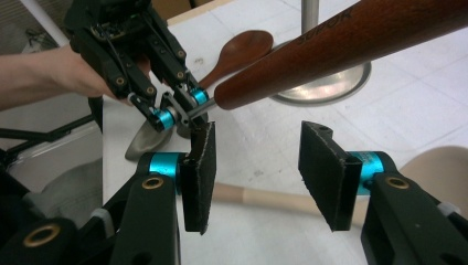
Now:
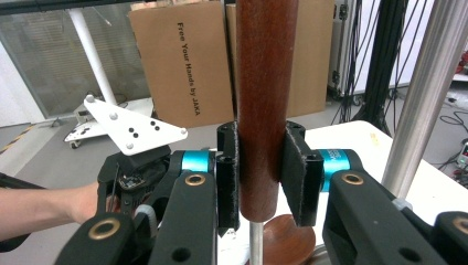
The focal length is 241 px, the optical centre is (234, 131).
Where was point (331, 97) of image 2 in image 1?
out of view
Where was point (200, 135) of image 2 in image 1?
hidden
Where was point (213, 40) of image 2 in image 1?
out of view
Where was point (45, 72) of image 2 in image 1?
out of view
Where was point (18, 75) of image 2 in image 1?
out of view
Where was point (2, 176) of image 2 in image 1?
out of view
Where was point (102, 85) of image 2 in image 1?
[39, 16]
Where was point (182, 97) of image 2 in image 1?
hidden
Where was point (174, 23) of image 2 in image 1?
out of view
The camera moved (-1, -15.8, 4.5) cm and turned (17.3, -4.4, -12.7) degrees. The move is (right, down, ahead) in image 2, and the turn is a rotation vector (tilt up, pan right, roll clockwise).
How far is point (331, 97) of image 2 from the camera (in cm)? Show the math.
Match in image 1: out of view, so can't triangulate
Depth ≈ 219.5 cm
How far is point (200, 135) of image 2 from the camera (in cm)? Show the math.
Match in image 1: hidden, so can't triangulate
Depth ≈ 188.8 cm
